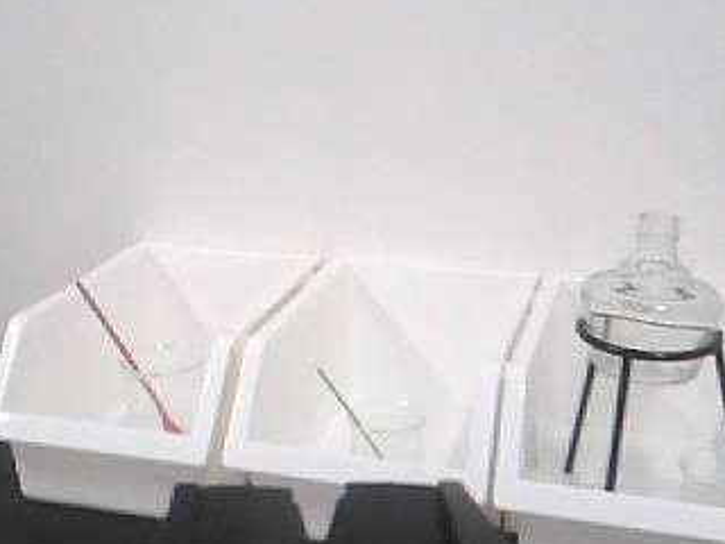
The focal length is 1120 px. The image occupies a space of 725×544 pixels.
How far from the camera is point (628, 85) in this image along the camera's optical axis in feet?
2.46

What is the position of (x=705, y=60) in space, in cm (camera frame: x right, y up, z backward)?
(22.1, 13.7, -73.3)

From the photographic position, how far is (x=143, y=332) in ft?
2.72

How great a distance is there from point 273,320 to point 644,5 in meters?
0.32

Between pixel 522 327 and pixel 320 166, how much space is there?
0.21 meters

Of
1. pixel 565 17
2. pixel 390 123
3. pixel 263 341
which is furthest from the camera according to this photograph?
pixel 390 123

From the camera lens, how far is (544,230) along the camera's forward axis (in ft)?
2.61

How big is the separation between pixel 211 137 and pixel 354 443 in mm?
259

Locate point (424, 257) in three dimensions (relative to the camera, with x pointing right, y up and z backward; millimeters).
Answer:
(46, 11, -827)

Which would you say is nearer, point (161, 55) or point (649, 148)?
point (649, 148)

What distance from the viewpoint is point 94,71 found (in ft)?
2.80

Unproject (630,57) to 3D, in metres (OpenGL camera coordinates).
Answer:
(0.176, 0.141, -0.745)

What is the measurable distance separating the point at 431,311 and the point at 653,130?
20.1 centimetres

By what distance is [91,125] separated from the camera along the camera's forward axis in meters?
0.87

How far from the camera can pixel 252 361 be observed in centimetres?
66.7

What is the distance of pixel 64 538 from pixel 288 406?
6.22 inches

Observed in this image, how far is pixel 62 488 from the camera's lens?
2.318 ft

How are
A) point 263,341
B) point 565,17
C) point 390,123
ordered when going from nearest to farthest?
point 263,341
point 565,17
point 390,123

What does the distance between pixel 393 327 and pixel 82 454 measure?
25.2cm

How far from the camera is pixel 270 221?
33.48 inches

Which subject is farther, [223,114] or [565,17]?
[223,114]

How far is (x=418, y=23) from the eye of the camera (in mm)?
775

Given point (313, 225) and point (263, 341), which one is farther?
point (313, 225)
